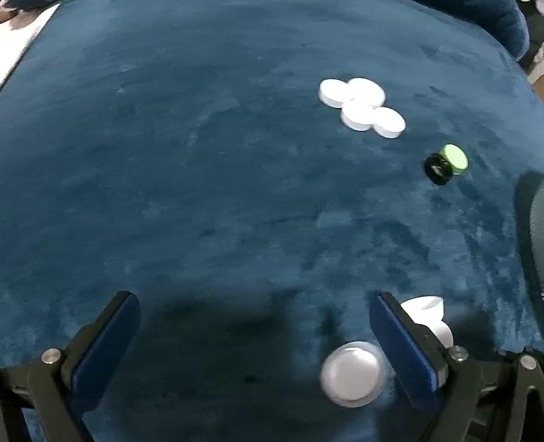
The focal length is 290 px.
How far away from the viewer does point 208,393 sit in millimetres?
138

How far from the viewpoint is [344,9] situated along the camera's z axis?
0.357m

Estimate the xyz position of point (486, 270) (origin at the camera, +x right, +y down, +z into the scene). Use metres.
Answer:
(0.192, 0.046, 0.198)

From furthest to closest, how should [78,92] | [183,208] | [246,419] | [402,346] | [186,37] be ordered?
[186,37]
[78,92]
[183,208]
[246,419]
[402,346]

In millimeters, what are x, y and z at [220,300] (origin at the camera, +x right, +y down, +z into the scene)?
(-30, 47, 162)

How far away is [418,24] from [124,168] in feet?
1.828

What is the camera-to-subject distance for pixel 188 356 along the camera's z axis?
14.5cm

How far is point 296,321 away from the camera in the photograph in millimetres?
162

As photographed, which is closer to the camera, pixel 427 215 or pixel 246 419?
pixel 246 419

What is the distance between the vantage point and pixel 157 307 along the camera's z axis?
154 millimetres

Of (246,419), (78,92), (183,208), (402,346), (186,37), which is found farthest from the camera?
(186,37)

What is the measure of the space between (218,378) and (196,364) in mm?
15

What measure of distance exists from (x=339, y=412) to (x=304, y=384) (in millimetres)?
30

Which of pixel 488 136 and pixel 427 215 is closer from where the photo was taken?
pixel 427 215

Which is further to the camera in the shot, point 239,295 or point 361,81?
point 361,81

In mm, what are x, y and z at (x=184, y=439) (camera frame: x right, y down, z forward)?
(-48, 128, 123)

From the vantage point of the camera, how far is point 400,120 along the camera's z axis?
24.9 cm

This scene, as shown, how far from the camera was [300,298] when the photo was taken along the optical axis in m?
0.168

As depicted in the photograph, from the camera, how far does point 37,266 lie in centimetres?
14.7

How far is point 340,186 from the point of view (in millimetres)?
206

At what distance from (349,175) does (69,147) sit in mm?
231

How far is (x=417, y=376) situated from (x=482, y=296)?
0.601 feet

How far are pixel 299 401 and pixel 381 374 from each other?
0.177 feet
